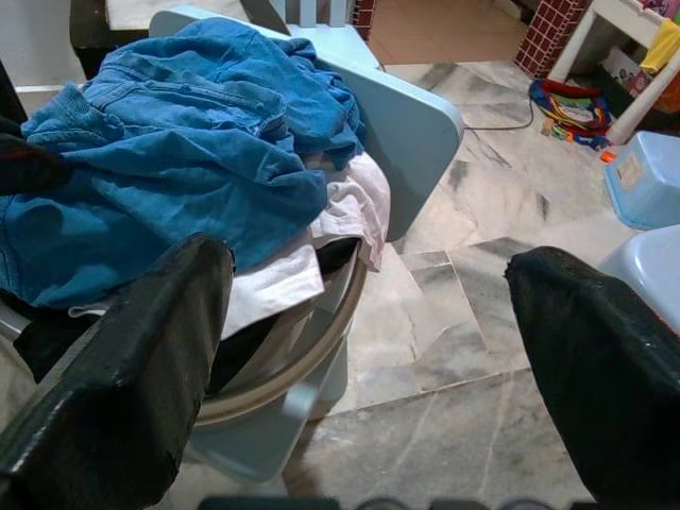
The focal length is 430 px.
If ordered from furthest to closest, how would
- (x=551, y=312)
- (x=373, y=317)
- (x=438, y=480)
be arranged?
(x=373, y=317)
(x=438, y=480)
(x=551, y=312)

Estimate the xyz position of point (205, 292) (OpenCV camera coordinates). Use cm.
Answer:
(-2.5, 0.8, 8.2)

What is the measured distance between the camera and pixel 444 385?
0.96m

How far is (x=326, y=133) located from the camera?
33.9 cm

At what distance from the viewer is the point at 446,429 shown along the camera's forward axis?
898 mm

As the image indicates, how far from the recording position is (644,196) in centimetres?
127.1

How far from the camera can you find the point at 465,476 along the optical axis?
2.781 ft

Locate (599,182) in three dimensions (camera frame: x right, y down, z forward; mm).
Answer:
(883, -239, 1461)

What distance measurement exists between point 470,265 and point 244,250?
0.97 metres

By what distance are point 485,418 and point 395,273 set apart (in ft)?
1.28

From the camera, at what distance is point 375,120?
453 millimetres

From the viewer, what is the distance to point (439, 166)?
0.45 m

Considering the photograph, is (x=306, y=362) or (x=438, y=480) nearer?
(x=306, y=362)

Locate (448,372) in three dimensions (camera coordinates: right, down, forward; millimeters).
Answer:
(248, 271, 979)

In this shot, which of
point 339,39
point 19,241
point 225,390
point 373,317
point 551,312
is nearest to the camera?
point 551,312

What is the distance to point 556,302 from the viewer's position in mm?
81

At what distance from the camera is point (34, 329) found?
27.0cm

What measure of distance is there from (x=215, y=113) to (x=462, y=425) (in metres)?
0.83

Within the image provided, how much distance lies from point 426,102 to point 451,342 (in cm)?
72.2

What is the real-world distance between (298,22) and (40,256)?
1.23m

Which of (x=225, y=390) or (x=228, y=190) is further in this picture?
(x=225, y=390)

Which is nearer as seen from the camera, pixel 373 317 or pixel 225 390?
pixel 225 390

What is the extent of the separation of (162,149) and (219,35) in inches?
5.23
